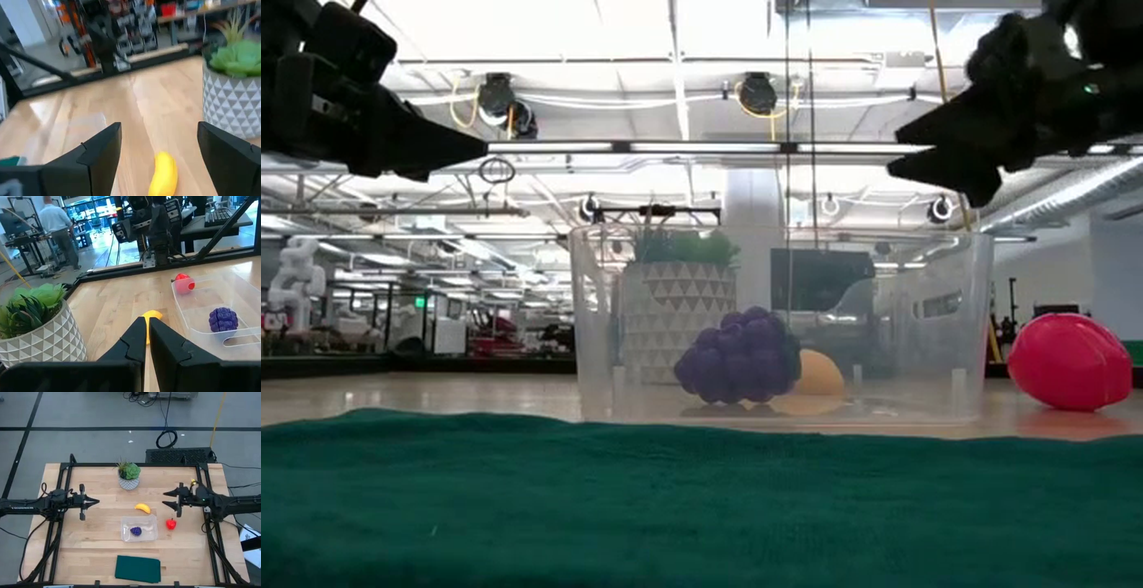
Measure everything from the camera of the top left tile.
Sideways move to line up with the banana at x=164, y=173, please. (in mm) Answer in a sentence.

The side offset from the fingertips to the banana at x=164, y=173 works out to 23 mm right.

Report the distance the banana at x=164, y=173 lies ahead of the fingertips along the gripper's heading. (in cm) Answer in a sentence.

For the fingertips to be even with the banana at x=164, y=173, the arm must advance 11.1 cm.

